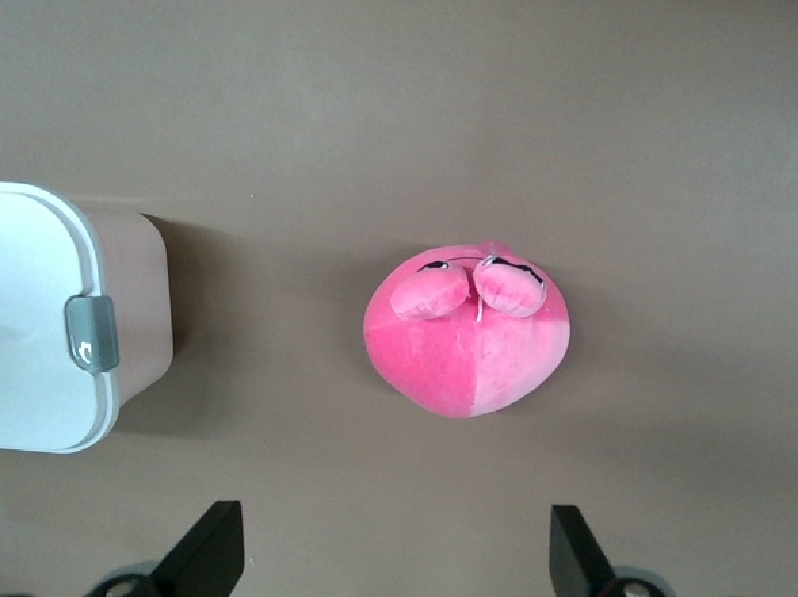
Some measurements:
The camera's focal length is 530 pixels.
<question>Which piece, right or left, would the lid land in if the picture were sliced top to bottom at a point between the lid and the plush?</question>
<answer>left</answer>
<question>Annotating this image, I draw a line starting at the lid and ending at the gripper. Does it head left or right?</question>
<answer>right</answer>
